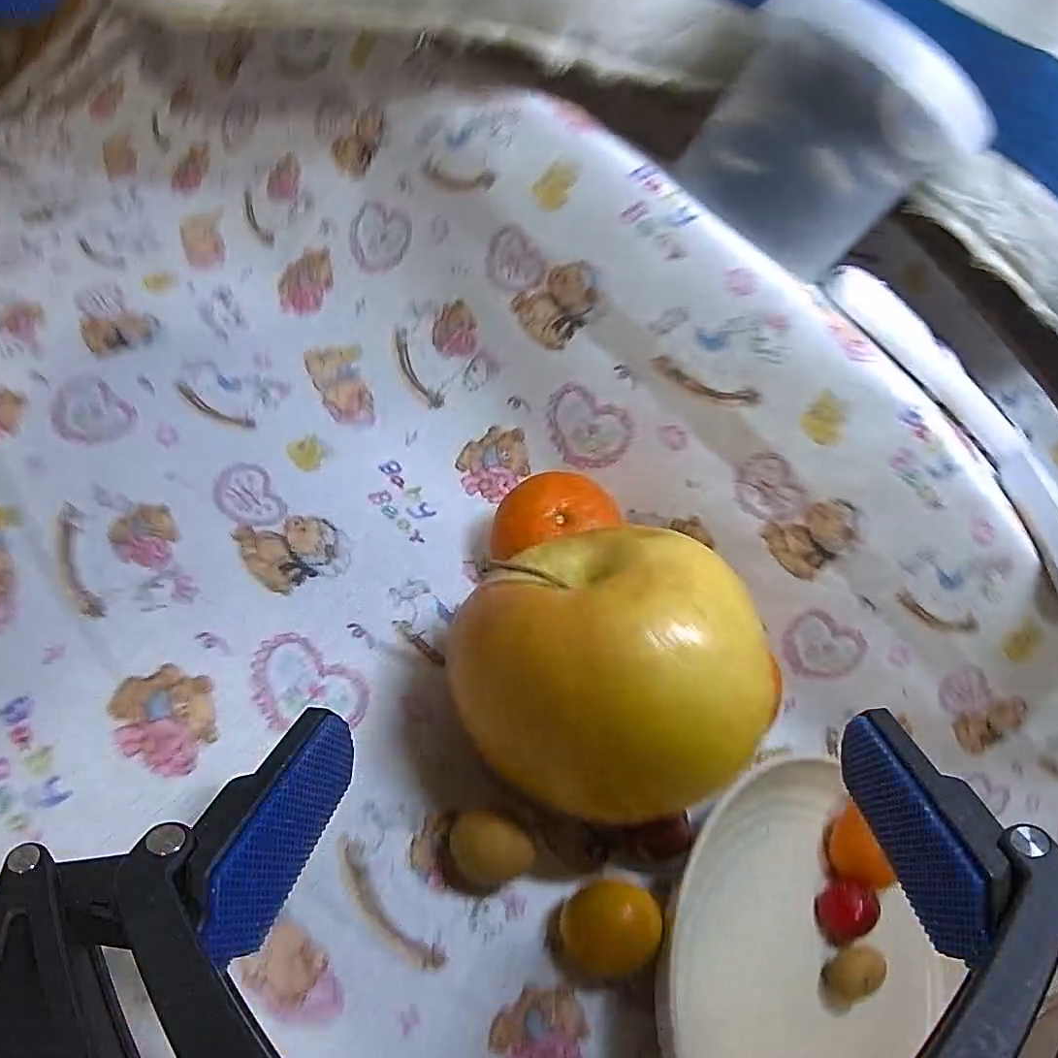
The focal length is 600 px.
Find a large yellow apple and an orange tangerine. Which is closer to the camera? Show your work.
Large yellow apple: pixel (610, 671), depth ≈ 12.8 cm
Orange tangerine: pixel (553, 515), depth ≈ 21.0 cm
Depths: 12.8 < 21.0
Closer: large yellow apple
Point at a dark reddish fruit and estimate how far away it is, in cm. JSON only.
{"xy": [666, 832], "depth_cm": 17.1}
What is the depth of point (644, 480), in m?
0.232
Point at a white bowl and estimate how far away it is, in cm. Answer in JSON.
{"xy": [742, 903], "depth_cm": 18.3}
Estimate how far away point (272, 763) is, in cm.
8.2
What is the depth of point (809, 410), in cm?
20.0
